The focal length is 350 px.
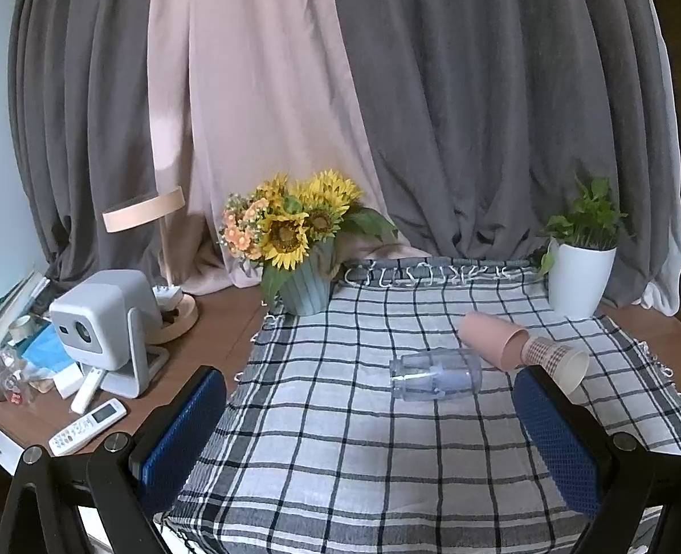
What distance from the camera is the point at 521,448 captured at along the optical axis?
352mm

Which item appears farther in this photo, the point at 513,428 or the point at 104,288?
the point at 104,288

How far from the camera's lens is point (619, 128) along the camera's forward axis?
18.61 inches

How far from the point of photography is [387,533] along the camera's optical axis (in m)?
0.29

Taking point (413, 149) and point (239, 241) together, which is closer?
point (239, 241)

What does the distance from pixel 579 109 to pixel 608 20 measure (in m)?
0.21

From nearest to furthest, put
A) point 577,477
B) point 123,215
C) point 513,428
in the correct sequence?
point 577,477, point 513,428, point 123,215

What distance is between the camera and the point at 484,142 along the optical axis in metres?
0.63

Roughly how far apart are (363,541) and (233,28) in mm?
861

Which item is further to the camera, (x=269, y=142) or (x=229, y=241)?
(x=269, y=142)

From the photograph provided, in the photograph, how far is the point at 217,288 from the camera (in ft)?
2.82

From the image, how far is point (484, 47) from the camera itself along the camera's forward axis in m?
0.53

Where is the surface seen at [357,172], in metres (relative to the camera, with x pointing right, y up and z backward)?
(0.033, 0.218, -0.708)

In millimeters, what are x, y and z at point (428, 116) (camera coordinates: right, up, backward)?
(164, 305, -602)

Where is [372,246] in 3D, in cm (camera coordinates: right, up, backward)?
(7.3, 6.9, -79.9)

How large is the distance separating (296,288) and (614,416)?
0.59 m

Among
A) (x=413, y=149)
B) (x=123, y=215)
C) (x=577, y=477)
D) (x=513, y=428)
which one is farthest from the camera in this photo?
(x=413, y=149)

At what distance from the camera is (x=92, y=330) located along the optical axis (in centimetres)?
42.3

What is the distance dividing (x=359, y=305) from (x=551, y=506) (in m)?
0.52

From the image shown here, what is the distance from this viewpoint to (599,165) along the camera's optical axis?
52.8cm

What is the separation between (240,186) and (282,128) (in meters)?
0.15

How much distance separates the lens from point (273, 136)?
677 mm
